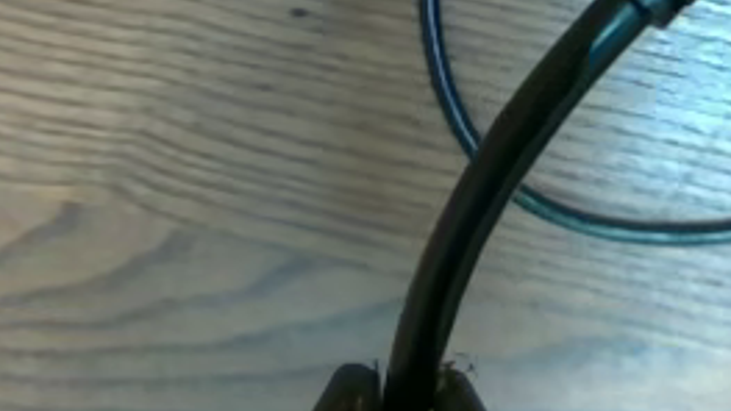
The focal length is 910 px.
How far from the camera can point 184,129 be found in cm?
22.9

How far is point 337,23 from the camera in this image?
21.7 cm

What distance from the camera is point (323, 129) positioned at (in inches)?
8.79

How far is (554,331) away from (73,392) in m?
0.127

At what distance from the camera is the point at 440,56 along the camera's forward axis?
21.3 cm

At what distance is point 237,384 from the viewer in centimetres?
24.2

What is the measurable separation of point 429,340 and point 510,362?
145mm

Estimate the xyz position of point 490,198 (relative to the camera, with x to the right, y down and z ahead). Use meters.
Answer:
(0.012, -0.001, 0.085)

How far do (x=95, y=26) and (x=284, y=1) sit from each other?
0.049 meters

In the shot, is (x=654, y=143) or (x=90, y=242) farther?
(x=90, y=242)

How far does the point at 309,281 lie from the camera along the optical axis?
23.3 centimetres

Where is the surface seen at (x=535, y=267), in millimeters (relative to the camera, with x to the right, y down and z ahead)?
(42, 15, 222)

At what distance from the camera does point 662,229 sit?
21.5cm

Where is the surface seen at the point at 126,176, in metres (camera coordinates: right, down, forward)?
(-0.061, -0.008, 0.235)

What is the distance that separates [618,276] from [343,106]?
0.078 metres

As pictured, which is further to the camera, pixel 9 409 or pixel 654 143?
pixel 9 409

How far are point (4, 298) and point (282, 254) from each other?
0.077 metres

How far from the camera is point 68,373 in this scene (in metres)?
0.250

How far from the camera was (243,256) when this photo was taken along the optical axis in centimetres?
23.4

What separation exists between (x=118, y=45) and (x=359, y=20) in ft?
0.203
